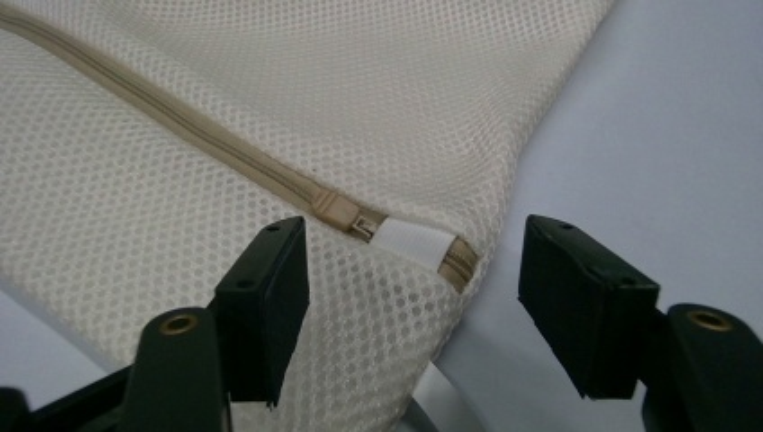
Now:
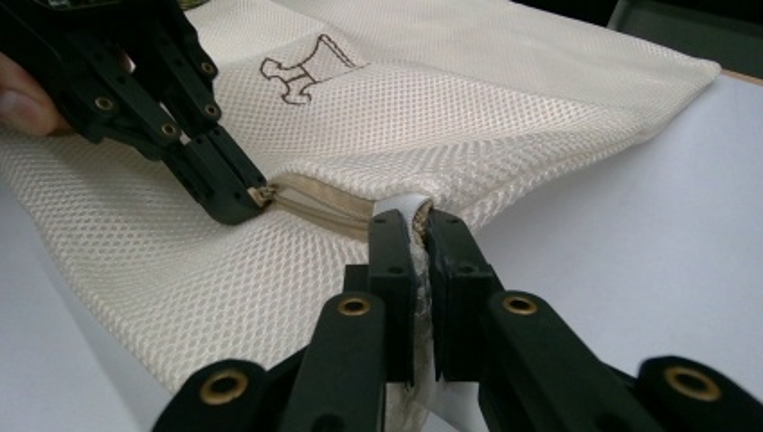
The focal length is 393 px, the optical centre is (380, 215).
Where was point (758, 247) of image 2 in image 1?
[722, 123]
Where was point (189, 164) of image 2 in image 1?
moved
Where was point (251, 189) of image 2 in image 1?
moved
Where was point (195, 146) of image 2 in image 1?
moved
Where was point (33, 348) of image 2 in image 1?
out of view
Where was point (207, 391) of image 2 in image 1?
on the gripper
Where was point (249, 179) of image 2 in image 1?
moved
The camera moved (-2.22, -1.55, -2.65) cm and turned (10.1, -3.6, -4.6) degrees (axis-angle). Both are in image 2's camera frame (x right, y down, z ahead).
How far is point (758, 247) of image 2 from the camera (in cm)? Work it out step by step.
In image 1: (722, 123)
Lens distortion: small
Corrected for the turn = (722, 123) rotated by (-10.1, 3.6, 4.6) degrees = (764, 220)
Parallax in y = 220 - 247 = -27 px
Pixels from centre = 220 - 215 = 5 px
Depth = (focal length * move down - pixels from centre * move ahead) / parallax = (393 * (-1.55) - 5 * (-2.65)) / (-27) = (-609.15 - (-13.25)) / (-27) = -595.9 / (-27) = 22.1 cm
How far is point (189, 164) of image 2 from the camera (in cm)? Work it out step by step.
In image 1: it moved, so can't triangulate
Depth by eye ≈ 17.0 cm
